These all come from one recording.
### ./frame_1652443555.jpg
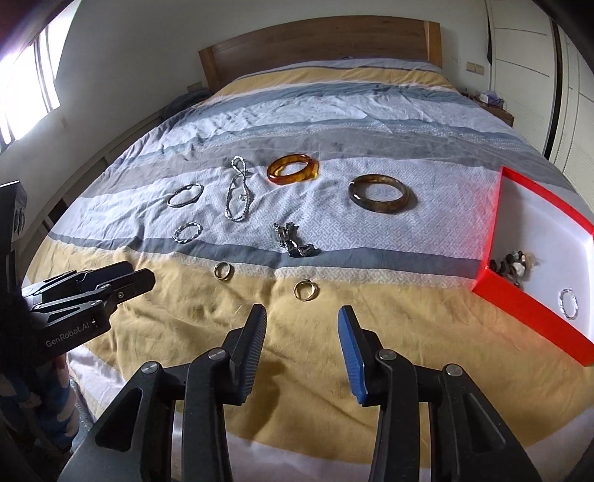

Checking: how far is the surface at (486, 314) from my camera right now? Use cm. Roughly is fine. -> 15
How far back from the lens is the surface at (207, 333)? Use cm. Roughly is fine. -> 18
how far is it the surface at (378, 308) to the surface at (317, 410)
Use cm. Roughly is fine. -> 9
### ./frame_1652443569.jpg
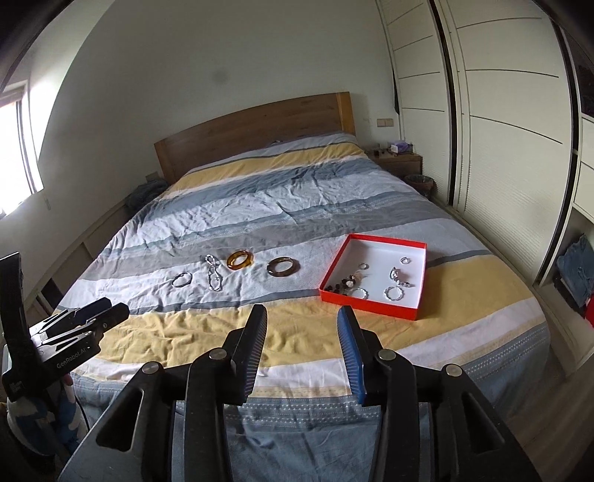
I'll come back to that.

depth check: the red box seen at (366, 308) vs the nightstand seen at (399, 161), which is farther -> nightstand
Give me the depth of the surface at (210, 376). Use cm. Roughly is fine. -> 6
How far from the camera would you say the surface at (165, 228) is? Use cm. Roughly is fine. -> 100
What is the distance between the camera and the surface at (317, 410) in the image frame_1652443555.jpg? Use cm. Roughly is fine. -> 13
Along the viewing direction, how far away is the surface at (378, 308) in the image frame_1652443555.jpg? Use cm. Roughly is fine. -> 17
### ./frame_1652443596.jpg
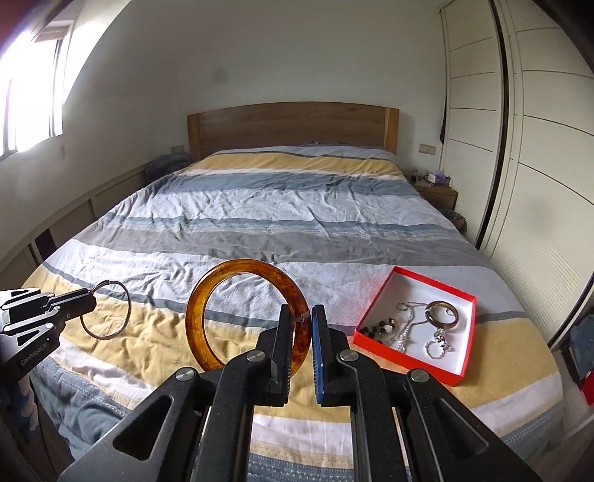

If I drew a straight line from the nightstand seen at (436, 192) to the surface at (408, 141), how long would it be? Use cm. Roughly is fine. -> 54
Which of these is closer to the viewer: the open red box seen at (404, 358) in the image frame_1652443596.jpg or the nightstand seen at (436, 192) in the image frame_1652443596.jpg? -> open red box
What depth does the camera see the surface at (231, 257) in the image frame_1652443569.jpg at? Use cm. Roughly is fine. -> 67
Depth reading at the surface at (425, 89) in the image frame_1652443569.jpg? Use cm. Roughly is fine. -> 121
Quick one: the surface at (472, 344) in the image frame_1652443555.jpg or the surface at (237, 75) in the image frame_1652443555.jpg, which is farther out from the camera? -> surface at (237, 75) in the image frame_1652443555.jpg
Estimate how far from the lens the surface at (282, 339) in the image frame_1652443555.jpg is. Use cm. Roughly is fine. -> 17
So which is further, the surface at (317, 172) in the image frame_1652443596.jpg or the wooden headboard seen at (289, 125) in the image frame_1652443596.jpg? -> wooden headboard seen at (289, 125) in the image frame_1652443596.jpg
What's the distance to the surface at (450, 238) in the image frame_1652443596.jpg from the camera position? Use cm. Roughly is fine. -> 66
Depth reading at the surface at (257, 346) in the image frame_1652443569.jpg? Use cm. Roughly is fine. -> 9
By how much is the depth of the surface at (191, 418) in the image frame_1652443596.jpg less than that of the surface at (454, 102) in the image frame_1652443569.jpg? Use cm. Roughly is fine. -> 95
